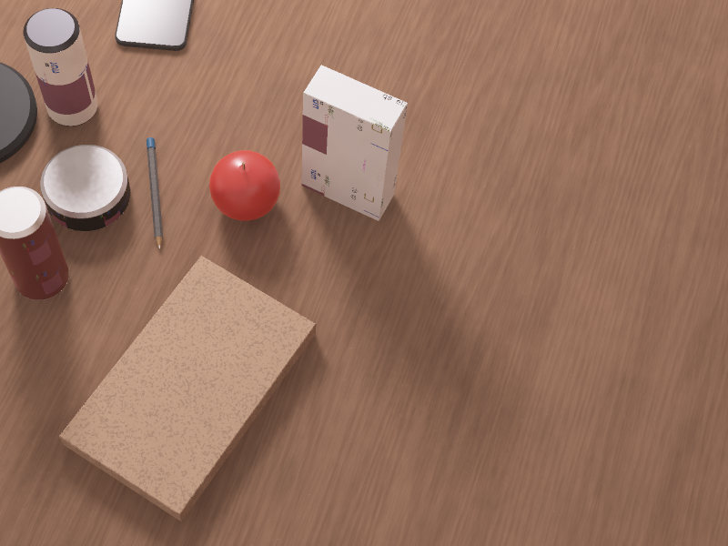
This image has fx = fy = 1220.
<question>how far is the spot at pixel (170, 10) from the box located at (188, 387) in real life</question>
<answer>45 cm.</answer>
<question>How far into the scene is the box located at (188, 387), counting from the camera?</question>
<answer>113 cm.</answer>
<question>Camera distance of the pencil located at (155, 191)?</question>
<answer>124 cm.</answer>
